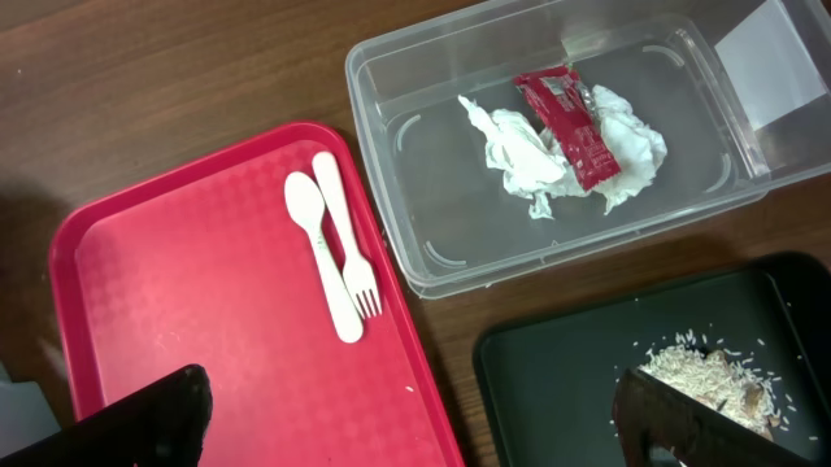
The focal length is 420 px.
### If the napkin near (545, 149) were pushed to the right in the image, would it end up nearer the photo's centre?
no

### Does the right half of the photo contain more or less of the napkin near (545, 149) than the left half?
more

